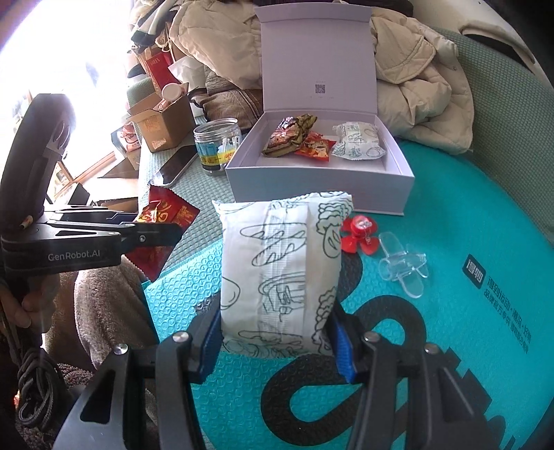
> quick q: the surface at (411, 99) under 10 centimeters from the cam? Return a boolean.
False
> Give me the depth of the surface at (239, 304).
9.1 centimeters.
> For this image, determine the depth of the surface at (223, 185).
31.8 centimeters.
